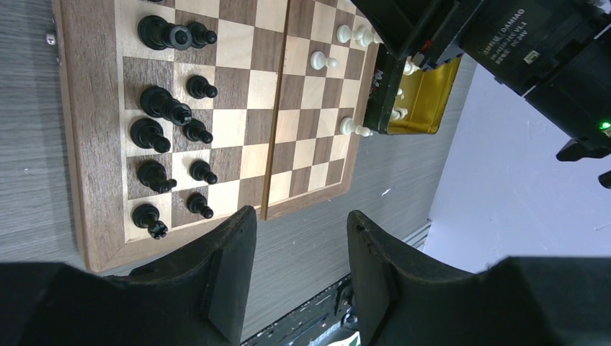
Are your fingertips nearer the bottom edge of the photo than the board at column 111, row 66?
Yes
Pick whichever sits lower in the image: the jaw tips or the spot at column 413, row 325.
The spot at column 413, row 325
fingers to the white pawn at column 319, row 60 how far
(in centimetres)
18.2 centimeters
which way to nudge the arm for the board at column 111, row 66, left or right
Left
